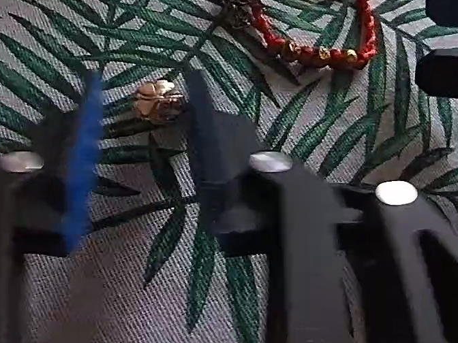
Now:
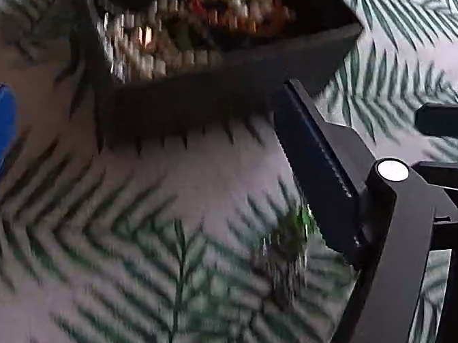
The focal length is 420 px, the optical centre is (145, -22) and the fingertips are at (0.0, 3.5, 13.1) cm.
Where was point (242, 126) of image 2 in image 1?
out of view
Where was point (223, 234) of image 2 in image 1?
out of view
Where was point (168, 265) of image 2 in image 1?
out of view
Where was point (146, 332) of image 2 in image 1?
[73, 54]
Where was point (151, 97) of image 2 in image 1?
out of view
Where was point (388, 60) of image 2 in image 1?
out of view
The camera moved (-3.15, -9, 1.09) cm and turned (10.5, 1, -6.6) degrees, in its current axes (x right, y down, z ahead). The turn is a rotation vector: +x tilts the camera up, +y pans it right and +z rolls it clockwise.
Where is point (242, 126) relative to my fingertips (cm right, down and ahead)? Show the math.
Same point in image 1: out of view, so can't triangulate
Depth ≈ 20.2 cm
Right of the camera ≈ 5.0 cm
Down from the camera ≈ 7.6 cm
From the fingertips = (right, down, depth) - fingertips = (5.0, 7.6, 20.2) - (0.0, 3.5, 13.1) = (5.0, 4.1, 7.1) cm
Between the fingers? no
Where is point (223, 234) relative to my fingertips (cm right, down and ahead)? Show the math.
Same point in image 1: out of view, so can't triangulate
Depth ≈ 15.7 cm
Right of the camera ≈ 3.4 cm
Down from the camera ≈ 11.2 cm
From the fingertips = (right, down, depth) - fingertips = (3.4, 11.2, 15.7) - (0.0, 3.5, 13.1) = (3.4, 7.7, 2.6) cm
Between the fingers? no
